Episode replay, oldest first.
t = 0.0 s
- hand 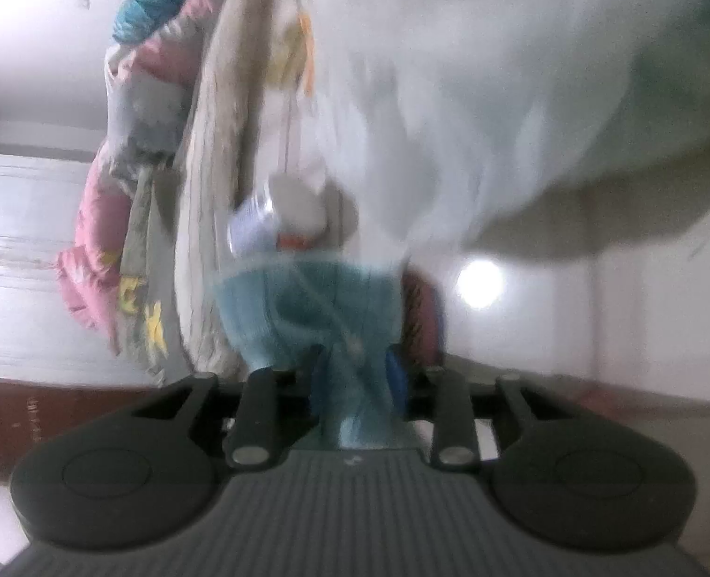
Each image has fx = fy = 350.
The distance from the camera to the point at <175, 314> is 341 mm.
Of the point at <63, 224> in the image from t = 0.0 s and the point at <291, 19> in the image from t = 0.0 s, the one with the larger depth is the point at <63, 224> in the image from t = 0.0 s.
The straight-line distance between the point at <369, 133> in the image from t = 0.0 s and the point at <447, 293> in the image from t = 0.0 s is 91 mm.
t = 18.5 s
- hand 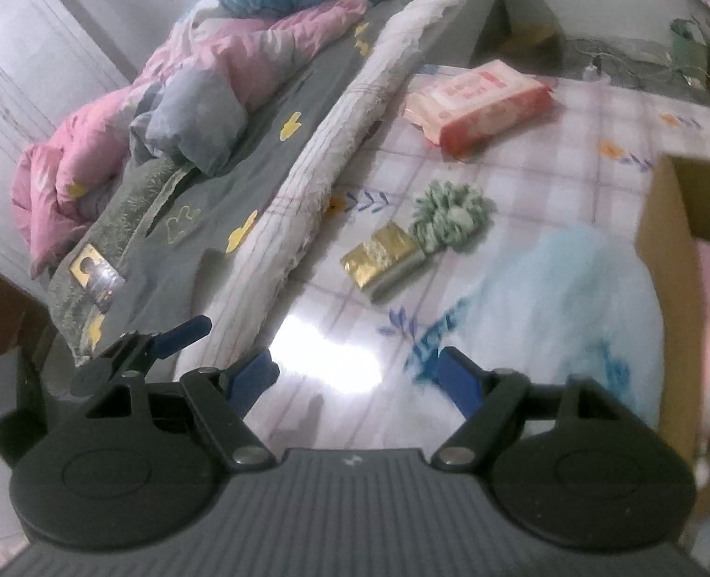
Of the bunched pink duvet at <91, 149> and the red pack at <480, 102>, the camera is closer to the red pack.
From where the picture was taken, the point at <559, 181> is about 343 mm away.
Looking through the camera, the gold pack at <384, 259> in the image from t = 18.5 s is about 365 mm away.
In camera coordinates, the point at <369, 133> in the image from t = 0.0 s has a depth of 117 mm.
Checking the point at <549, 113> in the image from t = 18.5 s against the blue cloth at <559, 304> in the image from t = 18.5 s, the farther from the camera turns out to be the point at <549, 113> in the image from t = 18.5 s.
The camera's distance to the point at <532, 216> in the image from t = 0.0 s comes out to 137 mm.
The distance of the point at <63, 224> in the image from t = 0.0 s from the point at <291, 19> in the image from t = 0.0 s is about 2805 mm.
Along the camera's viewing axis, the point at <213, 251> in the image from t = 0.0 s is 324 mm out.
